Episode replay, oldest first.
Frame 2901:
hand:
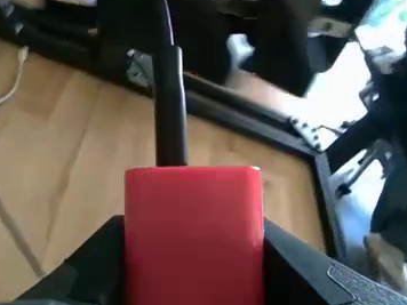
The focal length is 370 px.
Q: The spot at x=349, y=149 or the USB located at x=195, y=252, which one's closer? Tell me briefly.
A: The USB located at x=195, y=252 is the nearer one.
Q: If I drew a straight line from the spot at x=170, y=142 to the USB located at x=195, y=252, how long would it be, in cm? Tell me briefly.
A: Around 3 cm.
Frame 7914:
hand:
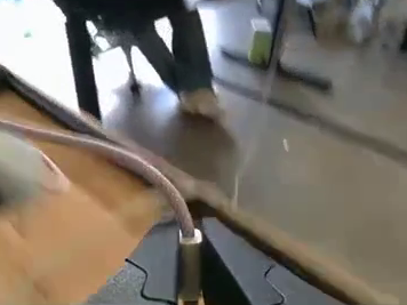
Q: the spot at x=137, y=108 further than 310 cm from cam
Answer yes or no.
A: No.
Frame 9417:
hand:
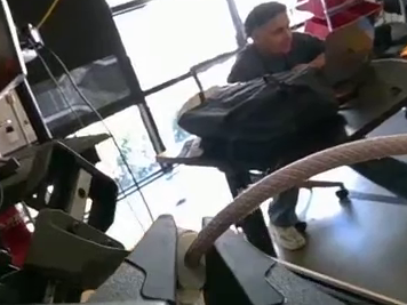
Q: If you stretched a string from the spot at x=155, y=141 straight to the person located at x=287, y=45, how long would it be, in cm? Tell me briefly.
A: Approximately 190 cm.
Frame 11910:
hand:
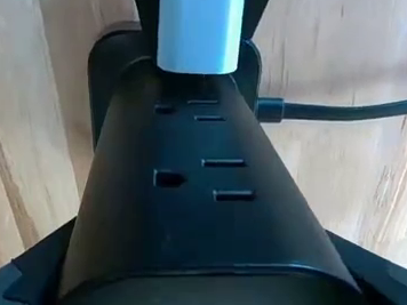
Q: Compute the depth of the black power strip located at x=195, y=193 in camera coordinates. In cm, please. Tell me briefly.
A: It's roughly 7 cm from the lens.
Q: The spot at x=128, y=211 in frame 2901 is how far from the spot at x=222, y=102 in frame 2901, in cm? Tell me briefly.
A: Roughly 53 cm in a straight line.
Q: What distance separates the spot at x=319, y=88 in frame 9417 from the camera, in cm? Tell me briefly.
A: 107 cm.
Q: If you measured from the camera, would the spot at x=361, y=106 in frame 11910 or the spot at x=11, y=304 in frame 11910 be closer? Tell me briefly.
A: The spot at x=11, y=304 in frame 11910.
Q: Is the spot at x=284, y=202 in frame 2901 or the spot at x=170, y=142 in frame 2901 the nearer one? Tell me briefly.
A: Going with the spot at x=170, y=142 in frame 2901.
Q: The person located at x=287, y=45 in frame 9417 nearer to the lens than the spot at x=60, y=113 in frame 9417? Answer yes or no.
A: Yes.
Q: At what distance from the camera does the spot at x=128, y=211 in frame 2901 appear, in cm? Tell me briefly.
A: It's 8 cm away.
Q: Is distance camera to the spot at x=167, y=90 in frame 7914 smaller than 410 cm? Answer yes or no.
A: Yes.
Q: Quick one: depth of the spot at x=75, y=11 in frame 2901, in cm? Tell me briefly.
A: Maybe 19 cm.
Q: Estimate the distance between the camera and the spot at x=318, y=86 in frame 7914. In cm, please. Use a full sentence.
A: The camera is 227 cm from the spot at x=318, y=86 in frame 7914.
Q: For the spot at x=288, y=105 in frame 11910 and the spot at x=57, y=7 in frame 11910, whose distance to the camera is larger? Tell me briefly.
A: the spot at x=288, y=105 in frame 11910
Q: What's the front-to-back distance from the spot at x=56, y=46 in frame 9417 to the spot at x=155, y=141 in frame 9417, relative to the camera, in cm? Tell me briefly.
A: 46 cm, approximately.
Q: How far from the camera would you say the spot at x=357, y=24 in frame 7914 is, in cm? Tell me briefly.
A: Somewhere near 284 cm.
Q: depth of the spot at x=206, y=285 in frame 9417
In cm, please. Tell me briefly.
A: 10 cm or so.
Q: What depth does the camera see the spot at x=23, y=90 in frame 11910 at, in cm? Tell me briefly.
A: I'd say 17 cm.
